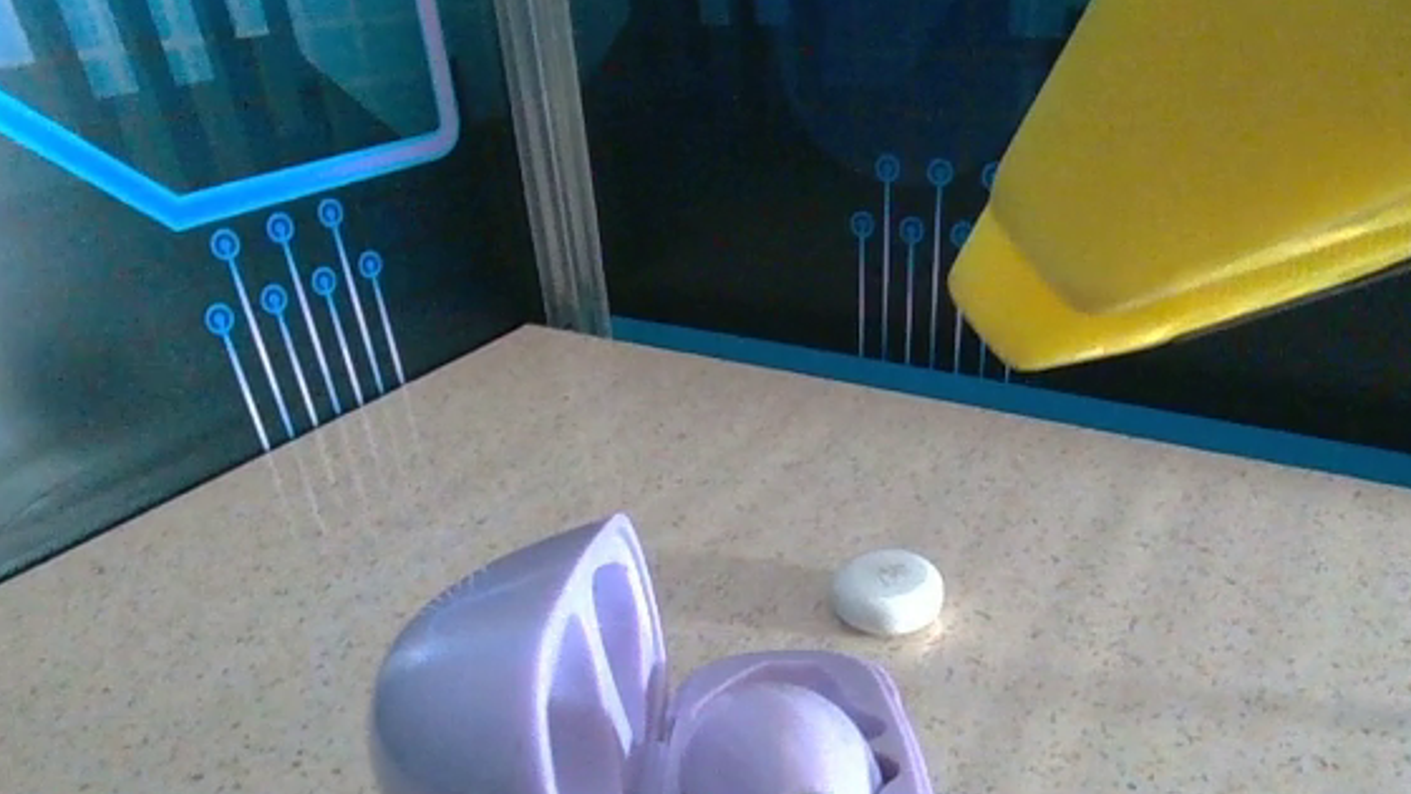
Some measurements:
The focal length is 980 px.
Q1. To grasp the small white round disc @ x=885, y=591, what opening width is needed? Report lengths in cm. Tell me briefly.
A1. Roughly 4.9cm.

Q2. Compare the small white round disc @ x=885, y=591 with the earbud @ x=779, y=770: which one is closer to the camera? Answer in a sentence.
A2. That would be the earbud.

